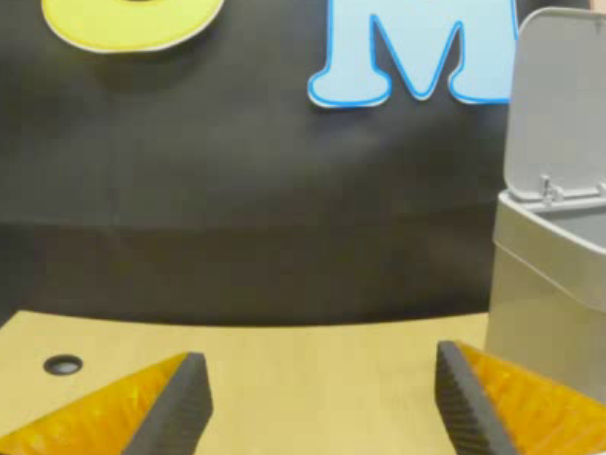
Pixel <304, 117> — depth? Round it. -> 0.69 meters
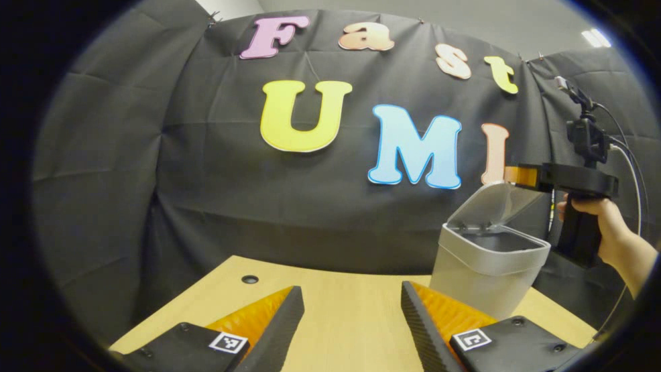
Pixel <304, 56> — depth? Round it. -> 0.76 meters
